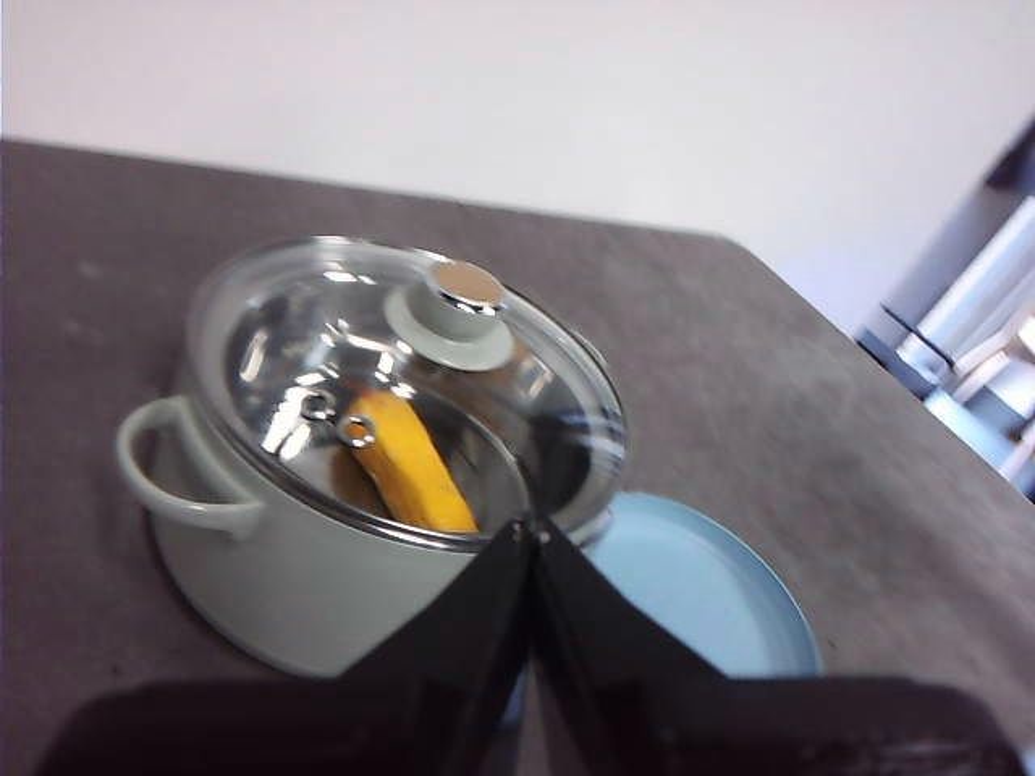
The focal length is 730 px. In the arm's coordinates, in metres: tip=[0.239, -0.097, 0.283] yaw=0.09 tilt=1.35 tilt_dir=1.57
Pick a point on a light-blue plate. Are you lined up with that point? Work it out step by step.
Light-blue plate: at (673, 561)
Where the gripper would land, going straight down: below the picture
Error right in the picture ~ 0.216 m
Error up in the picture ~ 0.284 m
Picture right, in the arm's axes = (cos(yaw), sin(yaw)) = (cos(0.09), sin(0.09)) = (0.996, 0.090)
Picture up, in the arm's axes = (-sin(yaw), cos(yaw)) = (-0.090, 0.996)
Move = error right * picture right + error up * picture up = 0.216 * (0.996, 0.090) + 0.284 * (-0.090, 0.996) = (0.190, 0.302) m
New position = tip + move = (0.239, -0.097) + (0.190, 0.302) = (0.429, 0.205) m
Length of the move = sqrt(0.190**2 + 0.302**2) = 0.357 m
Lined up (within 0.02 m)? 0.357 >= 0.02, so no
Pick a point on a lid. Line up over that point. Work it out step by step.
Lid: at (346, 354)
Where the gripper would land, going straight down: below the picture
Error right in the picture ~ -0.053 m
Error up in the picture ~ 0.296 m
Picture right, in the arm's axes = (cos(yaw), sin(yaw)) = (cos(0.09), sin(0.09)) = (0.996, 0.090)
Picture up, in the arm's axes = (-sin(yaw), cos(yaw)) = (-0.090, 0.996)
Move = error right * picture right + error up * picture up = -0.053 * (0.996, 0.090) + 0.296 * (-0.090, 0.996) = (-0.079, 0.290) m
New position = tip + move = (0.239, -0.097) + (-0.079, 0.290) = (0.160, 0.193) m
Length of the move = sqrt((-0.079)**2 + 0.290**2) = 0.301 m
Already lined up (within 0.02 m)? 0.301 >= 0.02, so no
